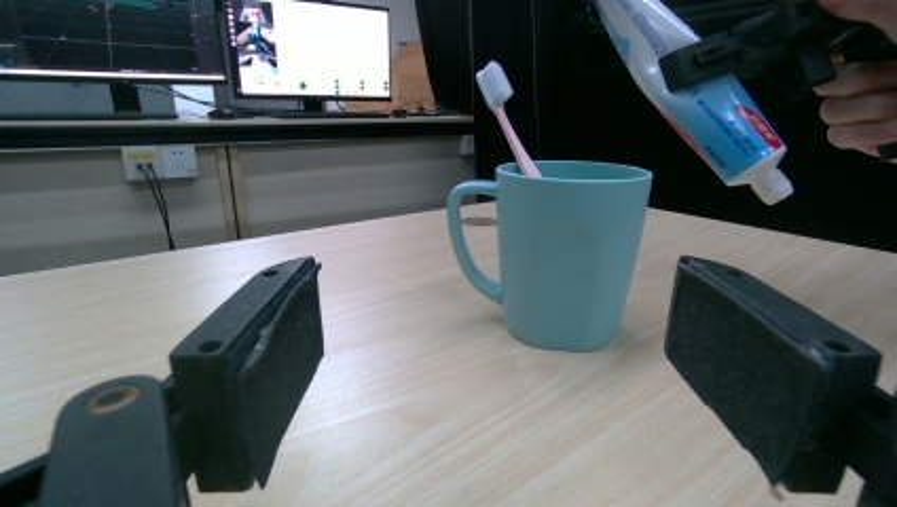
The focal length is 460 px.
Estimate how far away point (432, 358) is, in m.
0.26
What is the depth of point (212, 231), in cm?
137.4
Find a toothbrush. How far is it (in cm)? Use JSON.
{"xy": [493, 81], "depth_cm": 29.2}
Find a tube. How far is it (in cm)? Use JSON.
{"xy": [711, 110], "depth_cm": 28.1}
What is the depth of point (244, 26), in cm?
155.3
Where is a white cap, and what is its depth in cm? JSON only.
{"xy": [771, 184], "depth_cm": 27.8}
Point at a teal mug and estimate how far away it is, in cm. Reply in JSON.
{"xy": [572, 212], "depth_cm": 23.2}
